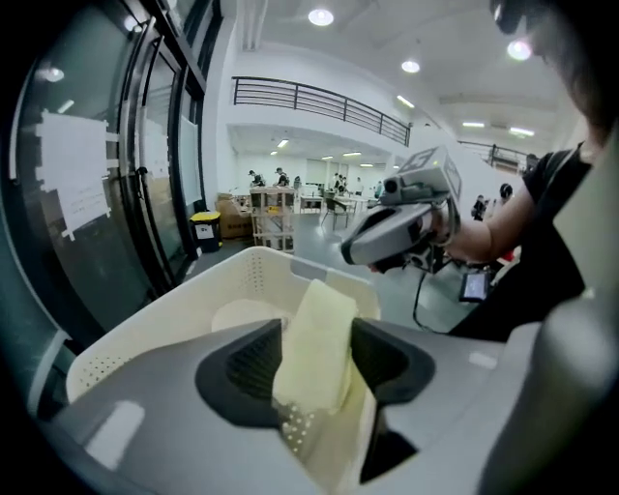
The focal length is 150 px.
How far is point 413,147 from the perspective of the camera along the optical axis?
15.096 ft

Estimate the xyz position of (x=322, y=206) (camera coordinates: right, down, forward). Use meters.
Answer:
(0.276, -1.324, 4.623)

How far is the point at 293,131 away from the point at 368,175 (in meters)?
3.337

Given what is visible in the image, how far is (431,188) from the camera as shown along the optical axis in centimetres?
14.1

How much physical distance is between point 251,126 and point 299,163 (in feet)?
7.063

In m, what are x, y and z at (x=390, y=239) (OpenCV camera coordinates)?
(0.071, -0.007, 0.127)

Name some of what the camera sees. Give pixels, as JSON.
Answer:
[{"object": "towel", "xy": [314, 339]}]

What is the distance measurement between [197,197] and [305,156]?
3.962 m

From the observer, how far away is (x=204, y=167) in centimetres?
203.4

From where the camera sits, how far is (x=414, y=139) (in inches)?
176.45

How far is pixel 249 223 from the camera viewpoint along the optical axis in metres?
2.428

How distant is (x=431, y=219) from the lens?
0.474ft

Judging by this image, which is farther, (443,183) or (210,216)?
(210,216)

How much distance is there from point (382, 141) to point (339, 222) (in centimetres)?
360.0

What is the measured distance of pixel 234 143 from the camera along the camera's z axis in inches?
138.56

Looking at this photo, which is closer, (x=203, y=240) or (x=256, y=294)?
(x=256, y=294)

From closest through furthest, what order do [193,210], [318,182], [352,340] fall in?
[352,340] < [193,210] < [318,182]

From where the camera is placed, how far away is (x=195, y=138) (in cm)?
172.3
